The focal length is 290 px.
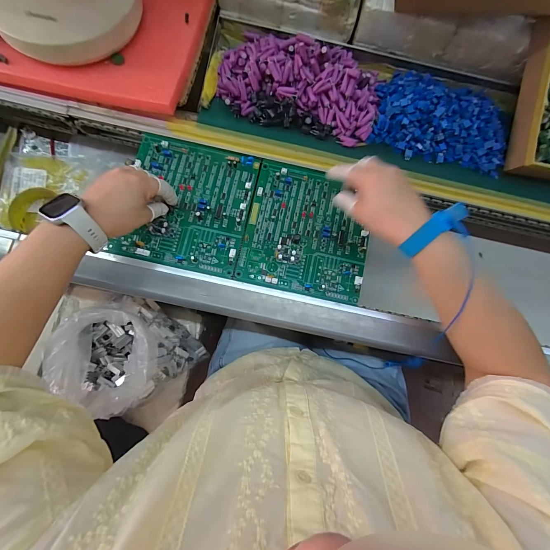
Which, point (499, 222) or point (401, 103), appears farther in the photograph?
point (499, 222)

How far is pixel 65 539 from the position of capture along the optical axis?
179 millimetres

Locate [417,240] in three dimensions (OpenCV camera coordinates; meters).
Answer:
(0.152, -0.036, 0.307)

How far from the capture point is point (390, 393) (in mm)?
509

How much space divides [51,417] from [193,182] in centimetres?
32.5

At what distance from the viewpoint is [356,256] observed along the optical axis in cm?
42.1

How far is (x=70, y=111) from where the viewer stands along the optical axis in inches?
16.96

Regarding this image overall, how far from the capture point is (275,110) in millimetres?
423

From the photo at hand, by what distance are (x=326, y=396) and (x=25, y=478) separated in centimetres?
26.4

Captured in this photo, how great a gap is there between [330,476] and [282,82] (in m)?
0.484

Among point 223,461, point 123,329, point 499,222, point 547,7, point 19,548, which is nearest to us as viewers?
point 19,548

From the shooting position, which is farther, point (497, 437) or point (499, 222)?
point (499, 222)

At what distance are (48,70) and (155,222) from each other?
10.16 inches

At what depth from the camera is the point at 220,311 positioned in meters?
0.396

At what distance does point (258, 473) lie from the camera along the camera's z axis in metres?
0.237

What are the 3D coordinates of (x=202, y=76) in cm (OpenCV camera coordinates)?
(-11.1, -30.3, 44.1)

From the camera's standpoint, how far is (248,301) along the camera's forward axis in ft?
1.292

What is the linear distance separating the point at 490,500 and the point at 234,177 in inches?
17.45

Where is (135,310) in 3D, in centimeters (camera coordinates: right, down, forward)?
(-25.6, 6.5, 53.1)

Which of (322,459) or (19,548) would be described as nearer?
(19,548)

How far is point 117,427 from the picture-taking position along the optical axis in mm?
607

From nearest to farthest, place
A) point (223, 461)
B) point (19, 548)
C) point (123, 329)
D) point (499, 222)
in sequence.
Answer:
point (19, 548) → point (223, 461) → point (499, 222) → point (123, 329)

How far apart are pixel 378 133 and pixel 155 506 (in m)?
0.507
